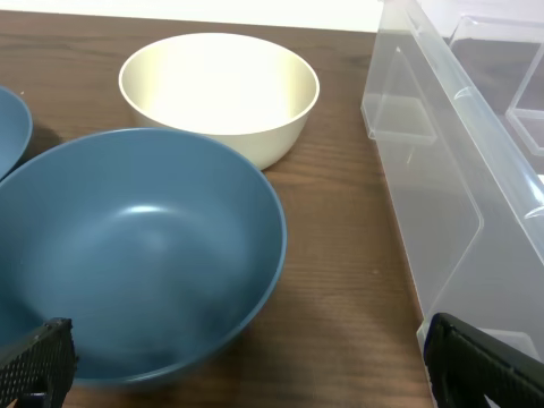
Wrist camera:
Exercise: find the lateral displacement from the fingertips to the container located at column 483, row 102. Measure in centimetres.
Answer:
11.6 cm to the right
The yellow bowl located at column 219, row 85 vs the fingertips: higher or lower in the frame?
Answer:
Higher
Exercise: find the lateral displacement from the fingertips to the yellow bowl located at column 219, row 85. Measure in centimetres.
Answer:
2.3 cm to the left
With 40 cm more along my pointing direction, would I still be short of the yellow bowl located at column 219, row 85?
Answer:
No
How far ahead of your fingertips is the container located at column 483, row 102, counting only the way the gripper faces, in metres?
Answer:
0.108 m
